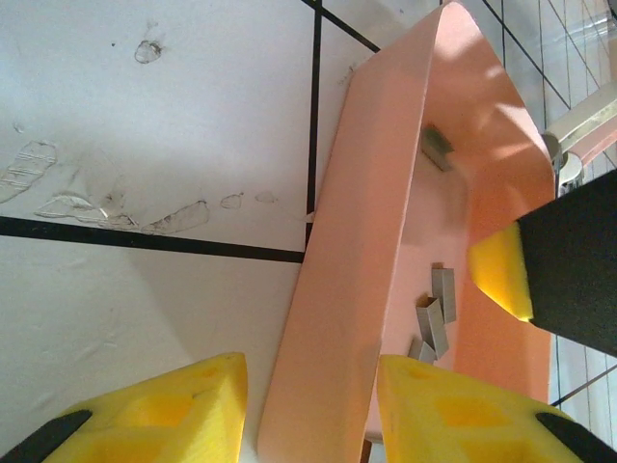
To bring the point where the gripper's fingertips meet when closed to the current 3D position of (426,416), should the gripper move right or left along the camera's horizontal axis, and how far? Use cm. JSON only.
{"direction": "right", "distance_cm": 1.9}

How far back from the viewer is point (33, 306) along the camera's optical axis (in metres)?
0.081

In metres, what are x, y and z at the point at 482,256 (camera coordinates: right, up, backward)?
(0.069, -0.009, -0.150)

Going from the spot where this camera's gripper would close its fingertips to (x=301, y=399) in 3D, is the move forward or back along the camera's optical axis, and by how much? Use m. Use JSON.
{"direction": "forward", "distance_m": 0.019}

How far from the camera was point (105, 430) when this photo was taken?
0.194 ft

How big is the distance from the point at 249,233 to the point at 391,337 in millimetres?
85

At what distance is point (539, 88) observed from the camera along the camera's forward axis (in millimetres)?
354

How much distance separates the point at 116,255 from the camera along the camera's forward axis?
0.094m

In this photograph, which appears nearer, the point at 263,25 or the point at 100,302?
the point at 100,302

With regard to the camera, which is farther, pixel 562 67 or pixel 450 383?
pixel 562 67

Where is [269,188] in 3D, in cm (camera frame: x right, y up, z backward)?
(-1.2, 1.5, -12.8)

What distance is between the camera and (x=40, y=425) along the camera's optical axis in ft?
0.265

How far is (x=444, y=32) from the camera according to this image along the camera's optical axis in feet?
0.468

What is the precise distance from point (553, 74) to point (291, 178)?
39.6cm

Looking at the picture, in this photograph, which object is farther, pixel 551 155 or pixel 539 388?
pixel 551 155

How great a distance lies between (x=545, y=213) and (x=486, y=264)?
0.032 meters

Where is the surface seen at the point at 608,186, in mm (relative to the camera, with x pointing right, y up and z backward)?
(87, 13, -108)

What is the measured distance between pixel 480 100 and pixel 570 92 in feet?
1.186

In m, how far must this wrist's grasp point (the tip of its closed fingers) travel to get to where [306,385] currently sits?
0.023

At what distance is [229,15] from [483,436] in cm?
13.1

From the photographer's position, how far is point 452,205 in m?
0.211

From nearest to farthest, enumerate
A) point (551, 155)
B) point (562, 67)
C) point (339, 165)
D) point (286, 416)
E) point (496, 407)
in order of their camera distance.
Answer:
1. point (496, 407)
2. point (286, 416)
3. point (339, 165)
4. point (551, 155)
5. point (562, 67)

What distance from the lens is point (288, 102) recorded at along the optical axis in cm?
13.7

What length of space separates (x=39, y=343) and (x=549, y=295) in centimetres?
14.4

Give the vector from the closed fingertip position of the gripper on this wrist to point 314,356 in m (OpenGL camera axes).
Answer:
(0.001, -0.003, -0.021)

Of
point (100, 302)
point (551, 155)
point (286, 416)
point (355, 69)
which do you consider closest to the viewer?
point (100, 302)

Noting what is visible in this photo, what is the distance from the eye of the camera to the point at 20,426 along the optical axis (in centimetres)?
7.9
